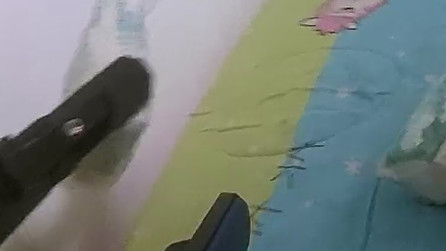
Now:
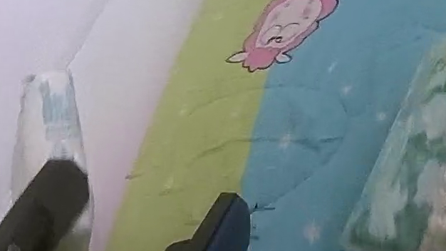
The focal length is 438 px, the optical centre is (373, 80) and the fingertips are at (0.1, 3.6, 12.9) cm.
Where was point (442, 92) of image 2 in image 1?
out of view
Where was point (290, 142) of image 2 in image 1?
[347, 93]
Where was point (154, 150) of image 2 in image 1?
[219, 95]
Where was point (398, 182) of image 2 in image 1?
[428, 108]
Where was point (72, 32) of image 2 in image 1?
out of view
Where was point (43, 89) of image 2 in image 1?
[120, 4]
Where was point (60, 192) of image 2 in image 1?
[127, 85]
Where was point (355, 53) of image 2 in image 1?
[415, 27]
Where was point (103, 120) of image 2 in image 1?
[174, 68]
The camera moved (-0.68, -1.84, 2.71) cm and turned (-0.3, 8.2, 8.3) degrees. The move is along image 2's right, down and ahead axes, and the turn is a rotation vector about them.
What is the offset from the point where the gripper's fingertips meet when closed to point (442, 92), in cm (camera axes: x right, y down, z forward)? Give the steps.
Same point in image 1: out of view, so can't triangulate
Depth ≈ 11.0 cm
Right of the camera = (x - centre x) * depth / focal length = (442 - 373) * 11.0 / 438 = 1.7 cm
Down from the camera = (y - centre y) * depth / focal length = (92 - 80) * 11.0 / 438 = 0.3 cm
Offset = (right, down, depth) - fingertips = (1.7, 0.3, 11.0) - (0.1, 3.6, 12.9) = (1.6, -3.3, -1.9) cm
Between the fingers? no
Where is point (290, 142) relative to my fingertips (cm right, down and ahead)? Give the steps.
Same point in image 1: (347, 93)
Lens distortion: small
Without the rotation = (347, 93) rotated by (0.3, -8.2, -8.3) degrees = (285, 99)
Parallax in y = 99 - 142 = -43 px
Pixels from centre = 99 - 80 = 19 px
Depth = (focal length * move down - pixels from centre * move ahead) / parallax = (438 * (-1.84) - 19 * 2.71) / (-43) = (-805.92 - 51.49) / (-43) = -857.41 / (-43) = 19.9 cm
Right of the camera = (x - centre x) * depth / focal length = (290 - 373) * 19.9 / 438 = -3.8 cm
Down from the camera = (y - centre y) * depth / focal length = (142 - 80) * 19.9 / 438 = 2.8 cm
Offset = (right, down, depth) - fingertips = (-3.8, 2.8, 19.9) - (0.1, 3.6, 12.9) = (-3.9, -0.8, 7.0) cm
Between the fingers? no
